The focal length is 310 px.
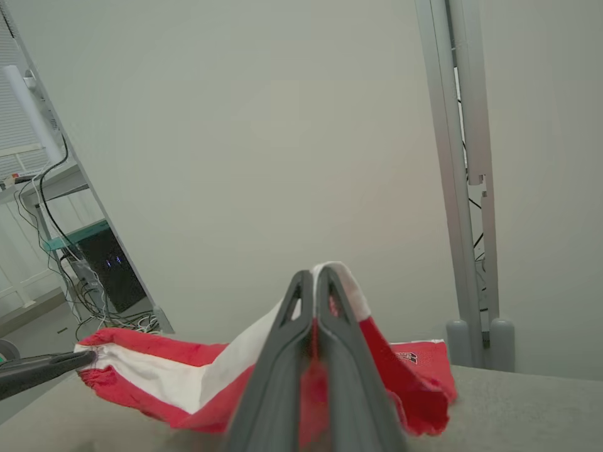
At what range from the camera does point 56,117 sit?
32.46 inches

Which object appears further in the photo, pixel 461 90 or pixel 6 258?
pixel 6 258

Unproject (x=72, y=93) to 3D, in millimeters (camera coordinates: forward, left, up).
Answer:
(767, 552, 320)

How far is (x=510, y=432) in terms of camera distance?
22.4cm

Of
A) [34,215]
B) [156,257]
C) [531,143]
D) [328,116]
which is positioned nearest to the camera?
[531,143]

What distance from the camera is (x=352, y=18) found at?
476 mm

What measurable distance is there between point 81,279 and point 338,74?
1567 millimetres

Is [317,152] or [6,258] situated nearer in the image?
[317,152]

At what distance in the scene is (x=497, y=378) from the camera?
0.283m

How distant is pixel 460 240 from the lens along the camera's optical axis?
533 millimetres

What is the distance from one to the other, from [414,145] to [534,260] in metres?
0.274

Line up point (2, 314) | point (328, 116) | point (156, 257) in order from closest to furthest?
point (328, 116)
point (156, 257)
point (2, 314)

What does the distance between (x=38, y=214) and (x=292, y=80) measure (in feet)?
4.534

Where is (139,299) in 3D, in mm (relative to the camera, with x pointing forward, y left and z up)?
(1580, 840, -382)

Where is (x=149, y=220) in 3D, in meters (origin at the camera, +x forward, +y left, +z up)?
(0.840, 0.410, 0.013)

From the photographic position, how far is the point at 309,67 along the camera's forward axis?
0.528 meters

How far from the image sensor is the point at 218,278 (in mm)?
821

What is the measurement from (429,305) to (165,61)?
707 mm

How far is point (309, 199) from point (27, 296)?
215.2 centimetres

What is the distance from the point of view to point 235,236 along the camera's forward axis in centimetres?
74.1

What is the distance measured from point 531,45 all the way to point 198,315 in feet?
3.120

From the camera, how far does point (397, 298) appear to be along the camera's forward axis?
615mm
